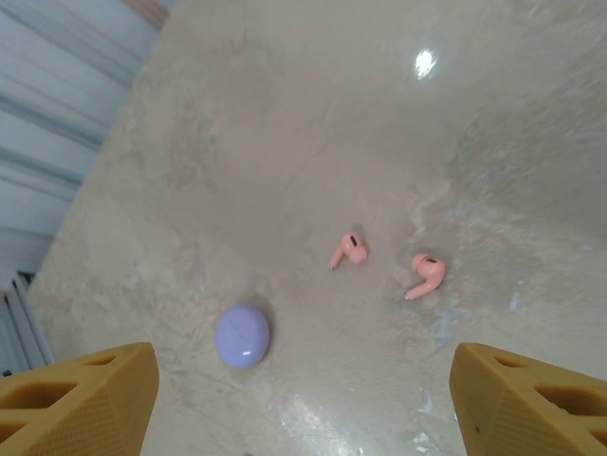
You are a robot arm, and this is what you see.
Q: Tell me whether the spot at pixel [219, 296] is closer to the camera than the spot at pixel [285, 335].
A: No
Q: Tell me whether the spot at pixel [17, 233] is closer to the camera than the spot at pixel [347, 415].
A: No
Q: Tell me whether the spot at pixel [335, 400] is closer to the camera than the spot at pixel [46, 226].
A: Yes
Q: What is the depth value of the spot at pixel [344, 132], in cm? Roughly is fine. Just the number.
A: 31
